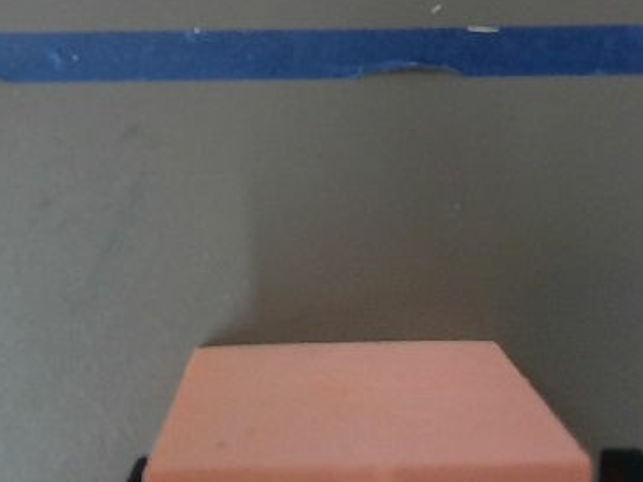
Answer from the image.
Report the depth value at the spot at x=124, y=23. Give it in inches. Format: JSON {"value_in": 6.3}
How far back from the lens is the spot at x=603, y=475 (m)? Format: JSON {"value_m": 0.160}
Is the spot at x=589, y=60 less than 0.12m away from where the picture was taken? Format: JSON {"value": false}
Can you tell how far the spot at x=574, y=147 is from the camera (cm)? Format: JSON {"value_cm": 16.5}
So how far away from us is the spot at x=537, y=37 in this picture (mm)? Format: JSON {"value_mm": 161}
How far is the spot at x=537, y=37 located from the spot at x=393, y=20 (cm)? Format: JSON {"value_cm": 2.9}
